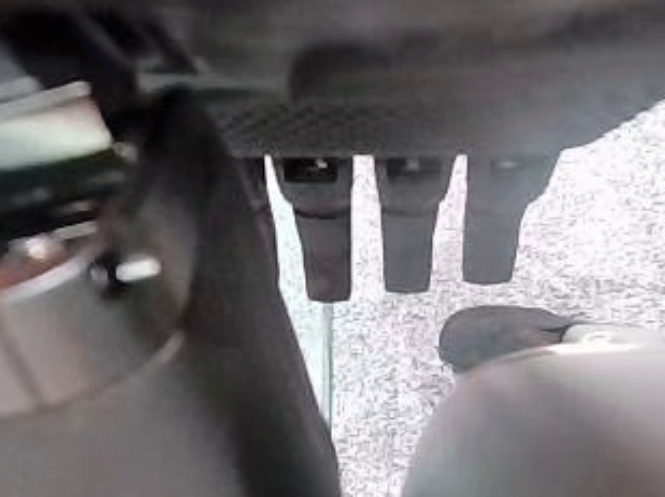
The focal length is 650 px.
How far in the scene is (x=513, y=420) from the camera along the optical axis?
11.1cm

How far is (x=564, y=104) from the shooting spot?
6.7 cm

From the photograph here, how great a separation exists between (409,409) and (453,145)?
56.3 cm

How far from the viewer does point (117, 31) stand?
2.29 inches

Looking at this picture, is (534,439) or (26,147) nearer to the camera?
(26,147)

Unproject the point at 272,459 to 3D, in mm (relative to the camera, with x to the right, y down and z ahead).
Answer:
(-7, 24, 71)

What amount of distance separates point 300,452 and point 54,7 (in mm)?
51

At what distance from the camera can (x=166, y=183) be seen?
0.059 m

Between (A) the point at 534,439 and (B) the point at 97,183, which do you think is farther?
(A) the point at 534,439

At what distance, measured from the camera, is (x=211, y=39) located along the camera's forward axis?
2.32 inches

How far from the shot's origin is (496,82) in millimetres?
64

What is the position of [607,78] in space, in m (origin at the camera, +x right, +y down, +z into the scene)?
(0.026, -0.016, 0.063)

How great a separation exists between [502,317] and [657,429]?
486 millimetres

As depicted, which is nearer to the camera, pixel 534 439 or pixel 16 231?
pixel 16 231

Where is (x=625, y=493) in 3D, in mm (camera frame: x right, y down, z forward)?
(45, 37, 93)

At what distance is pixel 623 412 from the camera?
103 millimetres

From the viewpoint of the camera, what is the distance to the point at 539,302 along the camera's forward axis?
23.18 inches

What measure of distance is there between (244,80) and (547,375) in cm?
8.3

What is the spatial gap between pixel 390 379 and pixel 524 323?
5.58 inches

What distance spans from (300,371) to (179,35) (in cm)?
3.9

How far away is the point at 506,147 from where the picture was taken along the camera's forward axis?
7.6cm
